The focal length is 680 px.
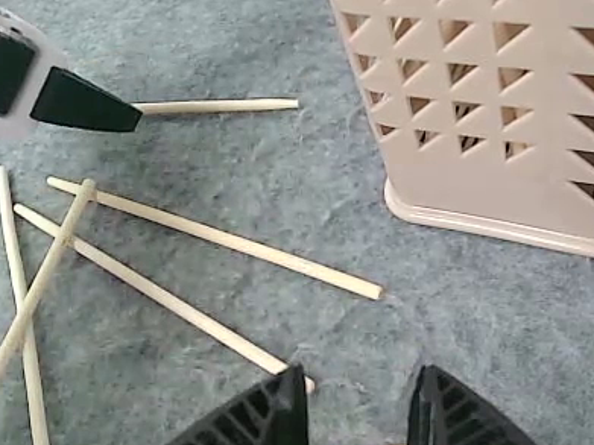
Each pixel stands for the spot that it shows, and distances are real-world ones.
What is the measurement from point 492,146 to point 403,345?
79 millimetres

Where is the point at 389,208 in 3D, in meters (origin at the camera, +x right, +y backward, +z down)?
(0.039, -0.289, -0.006)

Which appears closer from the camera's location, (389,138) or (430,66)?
(430,66)

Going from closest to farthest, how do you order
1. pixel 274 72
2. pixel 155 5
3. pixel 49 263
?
1. pixel 49 263
2. pixel 274 72
3. pixel 155 5

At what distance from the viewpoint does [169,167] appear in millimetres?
347

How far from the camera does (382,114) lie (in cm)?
23.5

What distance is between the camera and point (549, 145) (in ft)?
0.69

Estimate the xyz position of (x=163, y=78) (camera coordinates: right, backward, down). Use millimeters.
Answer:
(-74, -397, -80)

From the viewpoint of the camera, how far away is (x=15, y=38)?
0.29 metres

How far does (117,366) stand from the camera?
28.0cm

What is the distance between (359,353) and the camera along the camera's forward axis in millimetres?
251

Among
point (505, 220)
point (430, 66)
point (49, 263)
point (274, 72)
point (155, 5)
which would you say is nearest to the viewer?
point (430, 66)

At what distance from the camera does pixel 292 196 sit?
31.0 cm

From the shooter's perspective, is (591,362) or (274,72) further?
(274,72)

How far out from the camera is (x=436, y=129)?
0.23 meters

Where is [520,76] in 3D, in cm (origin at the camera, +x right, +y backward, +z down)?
(6.5, -19.9, -4.3)

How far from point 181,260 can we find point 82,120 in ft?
0.26

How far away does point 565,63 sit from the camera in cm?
18.3

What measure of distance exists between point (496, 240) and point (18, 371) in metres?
0.20

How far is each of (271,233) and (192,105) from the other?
0.350 feet

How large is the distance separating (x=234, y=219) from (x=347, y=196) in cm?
5.2

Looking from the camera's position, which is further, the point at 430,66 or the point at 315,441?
the point at 315,441

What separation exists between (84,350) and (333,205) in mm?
120
